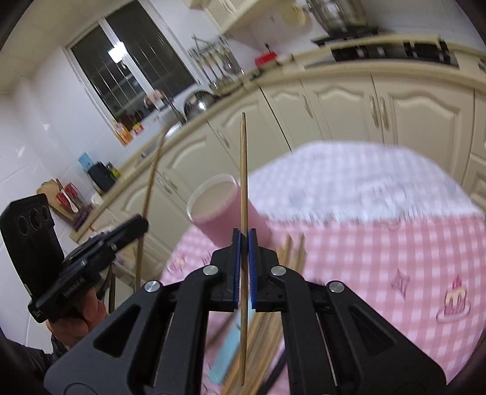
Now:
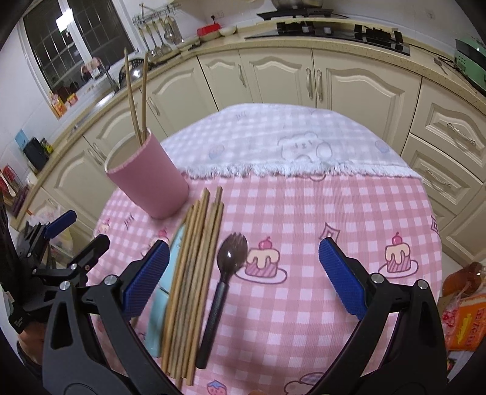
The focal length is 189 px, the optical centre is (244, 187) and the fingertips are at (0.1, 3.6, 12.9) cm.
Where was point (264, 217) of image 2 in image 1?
[343, 265]
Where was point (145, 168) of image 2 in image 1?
[230, 216]
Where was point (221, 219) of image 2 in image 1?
[303, 266]
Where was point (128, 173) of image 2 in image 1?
[214, 223]
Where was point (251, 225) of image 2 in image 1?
[331, 273]
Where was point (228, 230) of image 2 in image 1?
[309, 278]
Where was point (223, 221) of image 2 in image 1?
[305, 269]
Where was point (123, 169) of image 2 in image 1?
[211, 220]
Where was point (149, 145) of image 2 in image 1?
[236, 197]
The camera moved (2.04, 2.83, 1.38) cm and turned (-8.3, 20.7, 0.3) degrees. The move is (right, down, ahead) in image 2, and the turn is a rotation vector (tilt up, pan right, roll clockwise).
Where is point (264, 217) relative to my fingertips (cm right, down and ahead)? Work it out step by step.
Same point in image 1: (343, 265)
Lens distortion: too large to triangulate
Estimated depth ≈ 22.0 cm
Right of the camera = (x − centre x) × depth ÷ focal length = (264 − 244) × 22.0 ÷ 189 = 2.3 cm
Down from the camera = (y − centre y) × depth ÷ focal length = (217 − 187) × 22.0 ÷ 189 = 3.5 cm
Offset = (right, down, depth) − fingertips = (2.3, 3.5, 22.0) − (0.1, 3.6, 12.9) = (2.2, -0.1, 9.1) cm
Between the fingers? no
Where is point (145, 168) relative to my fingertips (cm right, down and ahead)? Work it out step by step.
Same point in image 1: (230, 216)
Lens distortion: too large to triangulate
Estimated depth ≈ 19.8 cm
Right of the camera ≈ -11.6 cm
Down from the camera ≈ -2.2 cm
Offset = (right, down, depth) − fingertips = (-11.6, -2.2, 19.8) − (0.1, 3.6, 12.9) = (-11.7, -5.8, 6.9) cm
Between the fingers? no
